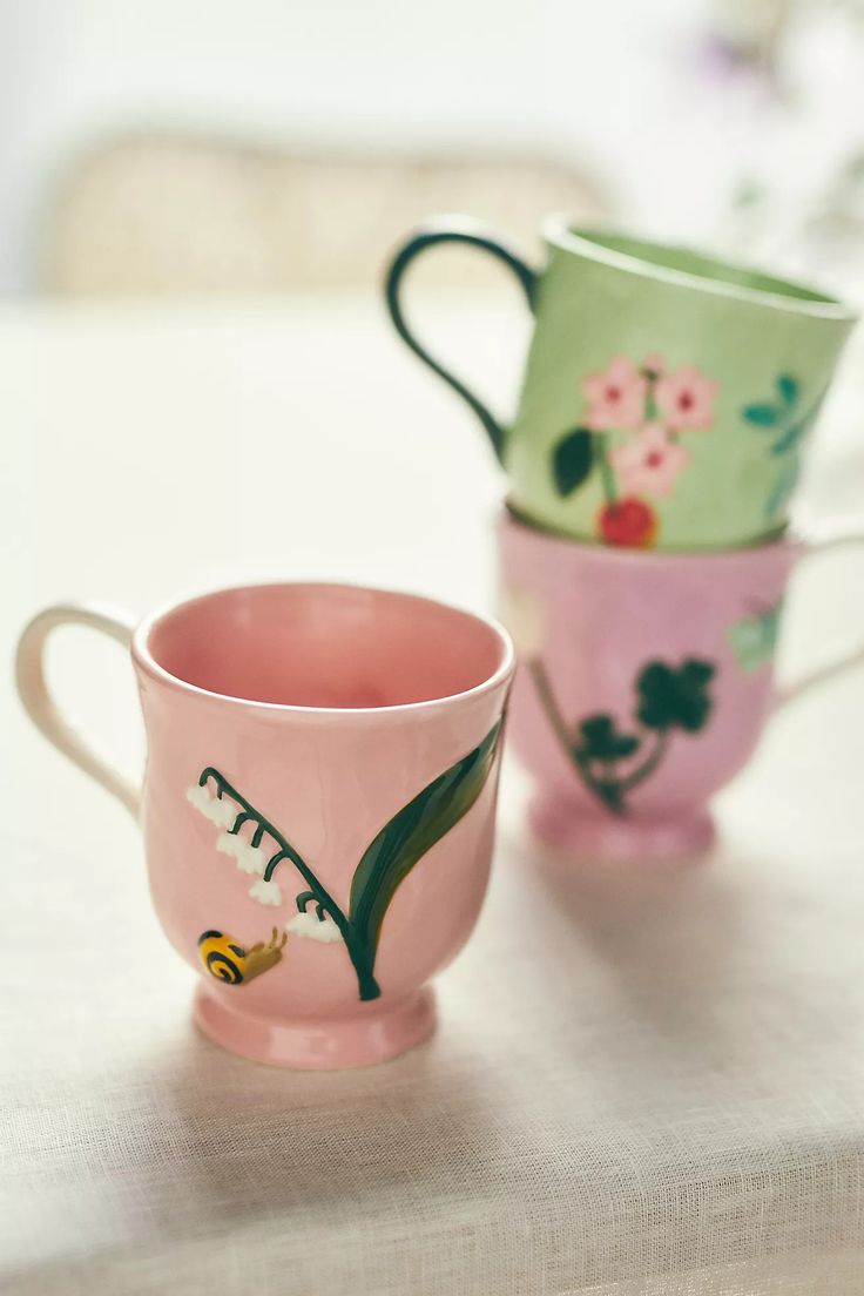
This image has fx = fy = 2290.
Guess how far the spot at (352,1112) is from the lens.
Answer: Approximately 505 millimetres.
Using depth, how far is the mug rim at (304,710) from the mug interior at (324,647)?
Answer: Approximately 90 millimetres.
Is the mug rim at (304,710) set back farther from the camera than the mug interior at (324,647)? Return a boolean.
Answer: False
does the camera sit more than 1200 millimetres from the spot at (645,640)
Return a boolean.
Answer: False
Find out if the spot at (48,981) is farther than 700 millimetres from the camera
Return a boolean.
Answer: False
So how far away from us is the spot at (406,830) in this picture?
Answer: Approximately 502 millimetres.
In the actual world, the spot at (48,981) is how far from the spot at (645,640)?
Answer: Approximately 182 millimetres.
